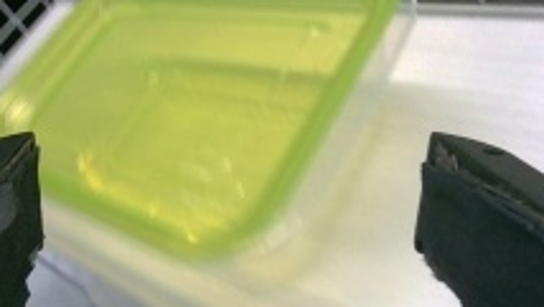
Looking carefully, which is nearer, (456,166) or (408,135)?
(456,166)

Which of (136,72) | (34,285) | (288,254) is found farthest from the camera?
(34,285)

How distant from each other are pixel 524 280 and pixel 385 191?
106 mm

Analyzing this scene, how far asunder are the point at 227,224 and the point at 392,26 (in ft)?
0.261

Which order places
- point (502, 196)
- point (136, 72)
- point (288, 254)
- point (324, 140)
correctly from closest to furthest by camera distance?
1. point (502, 196)
2. point (324, 140)
3. point (288, 254)
4. point (136, 72)

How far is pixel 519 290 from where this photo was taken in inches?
3.13

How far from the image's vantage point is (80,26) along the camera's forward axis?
0.776ft

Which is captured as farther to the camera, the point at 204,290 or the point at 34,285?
the point at 34,285

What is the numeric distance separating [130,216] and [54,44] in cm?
12.1

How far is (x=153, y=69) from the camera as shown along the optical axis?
0.219 meters

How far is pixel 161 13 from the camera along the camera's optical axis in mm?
236

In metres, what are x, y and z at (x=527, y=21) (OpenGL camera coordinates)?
(0.086, 0.046, -0.205)

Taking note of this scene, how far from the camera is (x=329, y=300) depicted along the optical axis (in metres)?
0.168

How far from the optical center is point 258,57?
19.8 centimetres

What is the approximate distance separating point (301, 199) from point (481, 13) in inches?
4.64

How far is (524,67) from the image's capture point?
0.638ft

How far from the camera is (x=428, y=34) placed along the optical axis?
21.9 centimetres

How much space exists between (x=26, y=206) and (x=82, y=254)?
14.1cm

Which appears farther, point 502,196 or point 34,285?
point 34,285

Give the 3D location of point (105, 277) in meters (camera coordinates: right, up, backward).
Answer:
(-0.063, -0.047, -0.203)

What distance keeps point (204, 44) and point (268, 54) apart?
0.102 feet

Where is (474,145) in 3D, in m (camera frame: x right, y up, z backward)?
(0.033, 0.001, -0.097)

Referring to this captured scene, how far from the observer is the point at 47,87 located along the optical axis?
22.8cm
